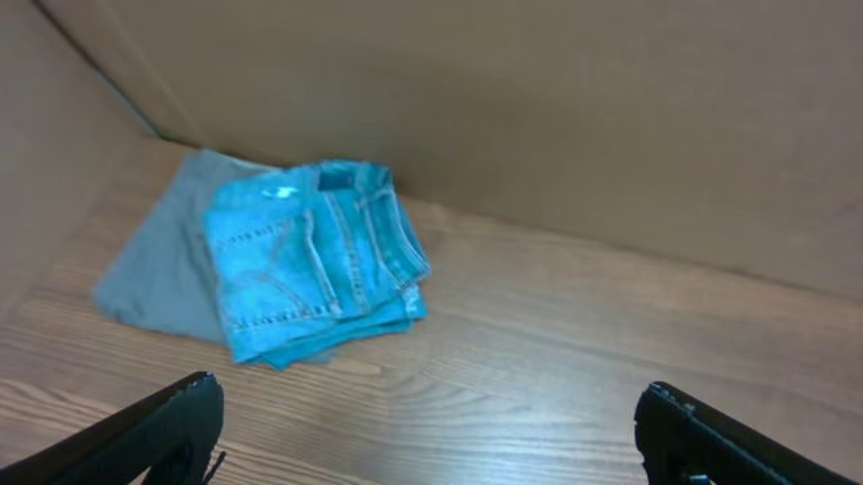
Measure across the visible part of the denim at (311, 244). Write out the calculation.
Real size ≈ 23.6 cm
Opposite edges: (291, 169), (338, 343)
Size in the image = √((338 − 291)² + (343 − 169)²) = 180 px
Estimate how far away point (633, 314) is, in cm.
60.0
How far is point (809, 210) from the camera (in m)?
0.487
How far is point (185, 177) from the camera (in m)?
0.624
